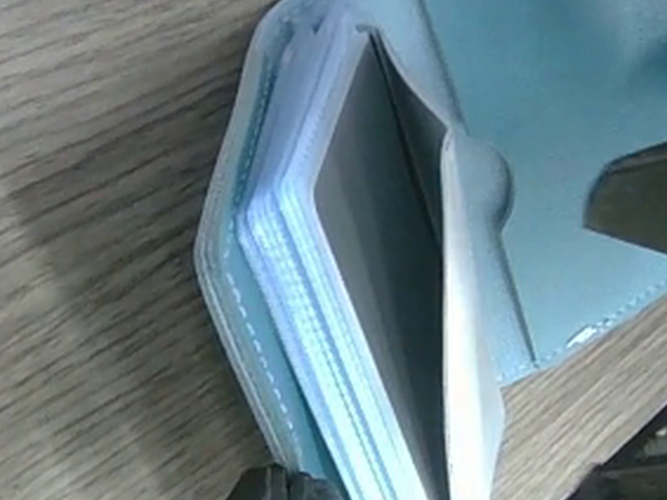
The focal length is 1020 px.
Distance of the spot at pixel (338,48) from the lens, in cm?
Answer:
17.0
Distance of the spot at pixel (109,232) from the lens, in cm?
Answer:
16.7
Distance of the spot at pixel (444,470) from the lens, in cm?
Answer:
16.6
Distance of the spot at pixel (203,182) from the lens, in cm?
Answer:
17.9
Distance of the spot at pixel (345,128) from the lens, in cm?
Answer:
15.5
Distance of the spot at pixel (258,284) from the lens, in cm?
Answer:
13.6
